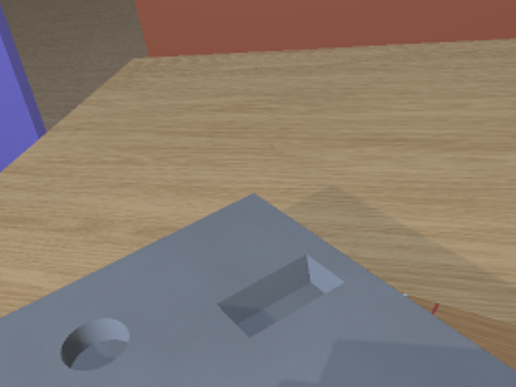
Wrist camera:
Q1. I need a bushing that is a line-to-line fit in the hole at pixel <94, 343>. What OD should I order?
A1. 0.02 m

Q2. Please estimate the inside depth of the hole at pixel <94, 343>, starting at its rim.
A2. 0.01 m

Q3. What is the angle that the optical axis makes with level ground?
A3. 32 degrees

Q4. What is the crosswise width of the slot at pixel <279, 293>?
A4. 0.02 m

